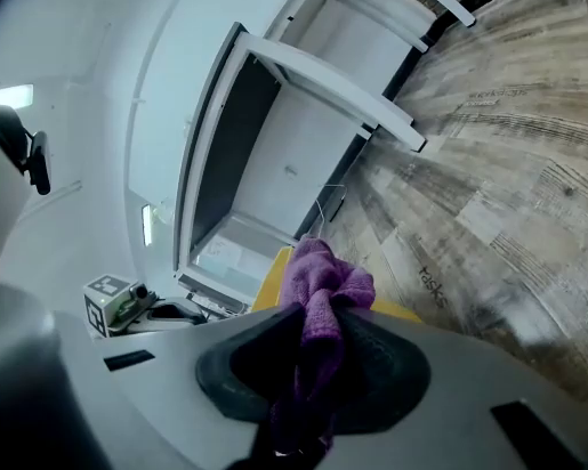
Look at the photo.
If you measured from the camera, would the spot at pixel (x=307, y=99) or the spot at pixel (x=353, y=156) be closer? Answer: The spot at pixel (x=307, y=99)
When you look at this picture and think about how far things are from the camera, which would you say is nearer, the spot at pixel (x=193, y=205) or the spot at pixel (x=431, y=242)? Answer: The spot at pixel (x=431, y=242)
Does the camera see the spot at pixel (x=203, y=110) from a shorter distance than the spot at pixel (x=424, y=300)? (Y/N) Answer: N
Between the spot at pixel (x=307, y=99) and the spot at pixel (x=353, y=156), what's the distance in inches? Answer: ~21.0 inches
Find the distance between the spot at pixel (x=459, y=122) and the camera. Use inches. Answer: ~12.0 inches
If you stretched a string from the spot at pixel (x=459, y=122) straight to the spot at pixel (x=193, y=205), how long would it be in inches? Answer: ~40.7 inches
